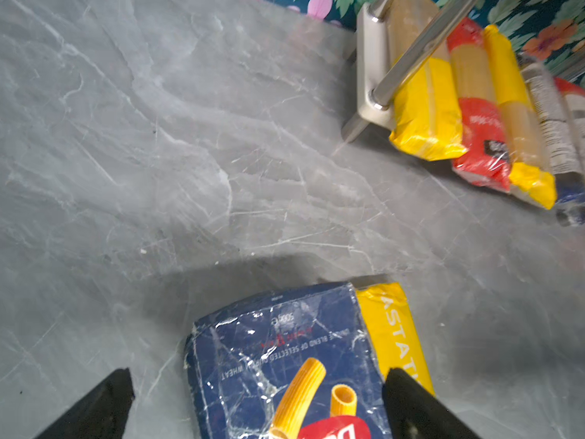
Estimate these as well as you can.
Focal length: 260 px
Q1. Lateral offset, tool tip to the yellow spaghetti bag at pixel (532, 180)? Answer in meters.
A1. right 0.332

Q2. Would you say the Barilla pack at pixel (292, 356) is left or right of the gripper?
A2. right

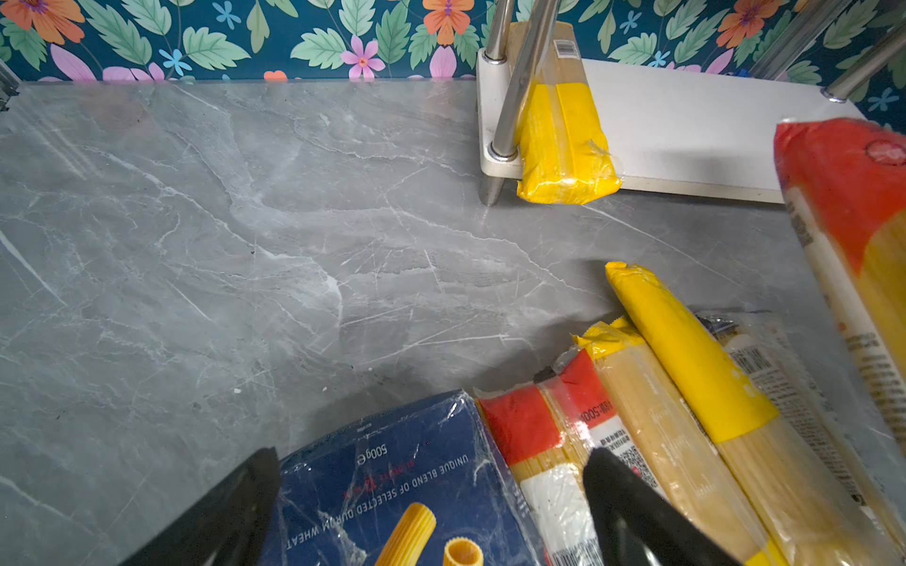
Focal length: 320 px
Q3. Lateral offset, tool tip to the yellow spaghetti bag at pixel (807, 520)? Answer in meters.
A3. right 0.233

